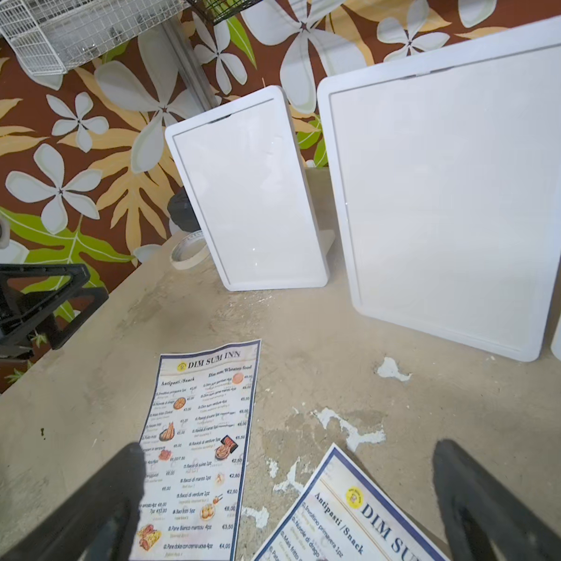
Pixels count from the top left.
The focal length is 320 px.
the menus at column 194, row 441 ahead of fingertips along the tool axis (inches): 6.4
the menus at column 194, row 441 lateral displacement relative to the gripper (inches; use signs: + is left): 4.0
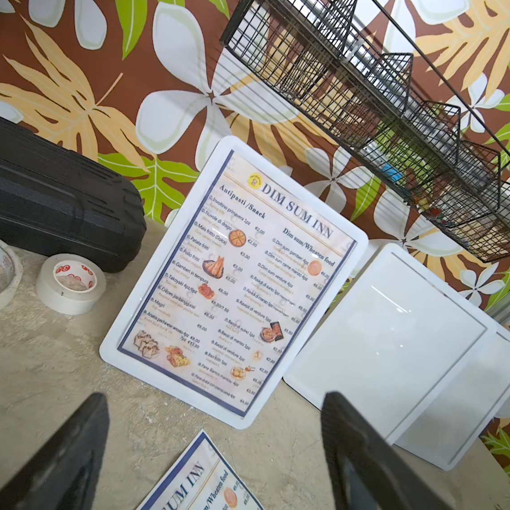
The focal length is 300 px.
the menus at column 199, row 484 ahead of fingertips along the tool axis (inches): 2.8
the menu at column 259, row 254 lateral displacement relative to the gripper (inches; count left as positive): -1.4
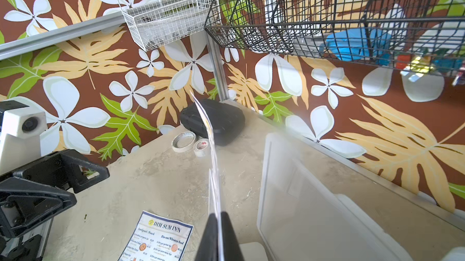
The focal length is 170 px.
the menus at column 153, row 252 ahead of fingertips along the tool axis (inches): 6.0
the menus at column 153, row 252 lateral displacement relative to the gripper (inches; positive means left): 5.4
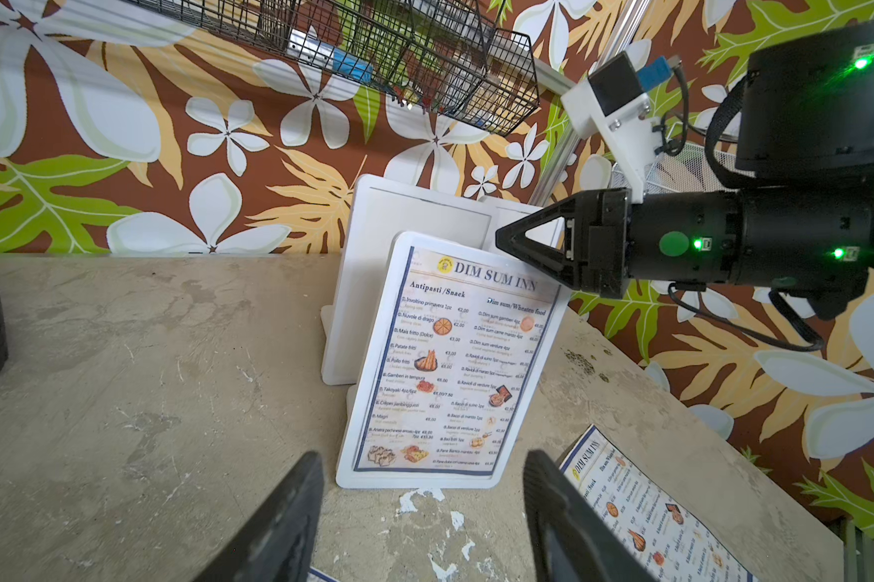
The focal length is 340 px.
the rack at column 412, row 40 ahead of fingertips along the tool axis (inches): 13.3
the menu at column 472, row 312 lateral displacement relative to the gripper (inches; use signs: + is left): -1.4
